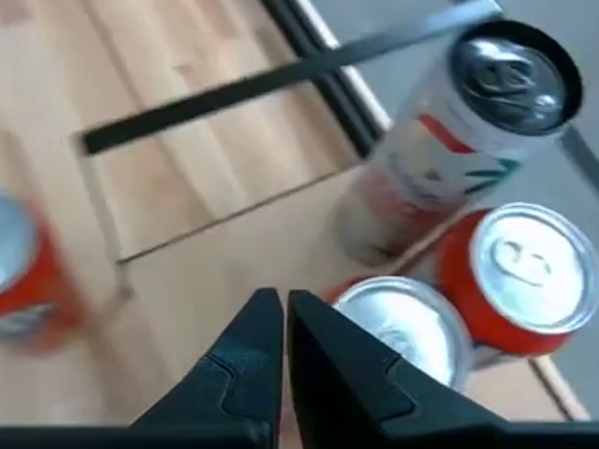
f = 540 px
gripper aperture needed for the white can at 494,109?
About 48 millimeters.

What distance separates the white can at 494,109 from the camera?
About 196 millimeters.

